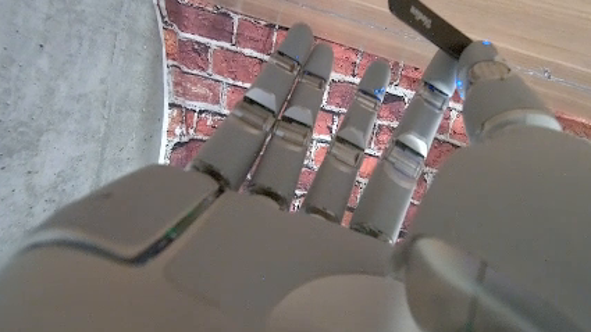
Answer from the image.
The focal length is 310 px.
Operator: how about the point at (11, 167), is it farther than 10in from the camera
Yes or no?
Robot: Yes.
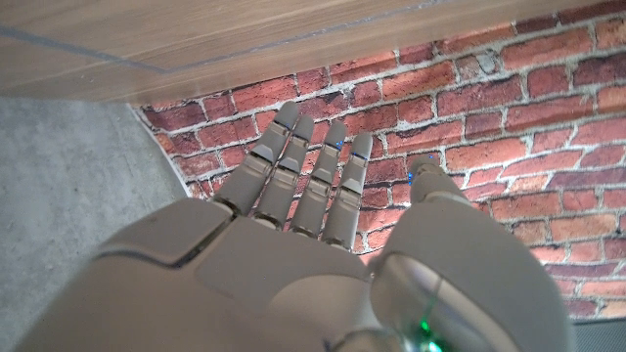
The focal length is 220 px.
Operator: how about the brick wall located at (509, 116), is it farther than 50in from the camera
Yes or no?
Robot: No.
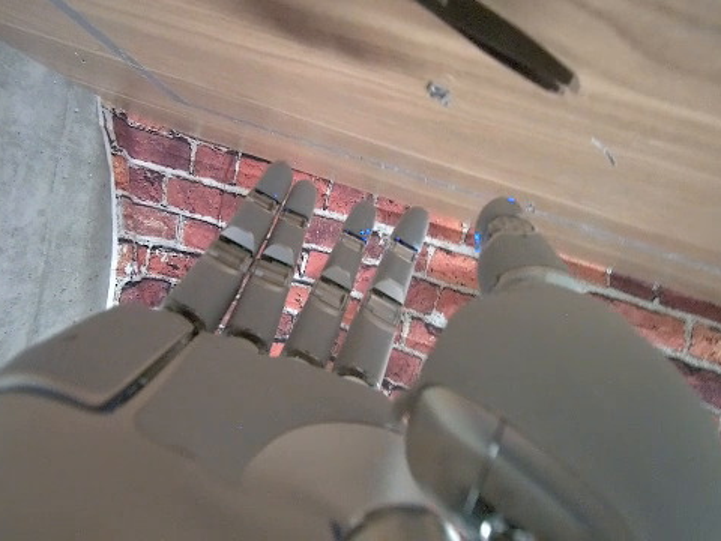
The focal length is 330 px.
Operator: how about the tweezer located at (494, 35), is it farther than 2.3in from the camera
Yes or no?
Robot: Yes.
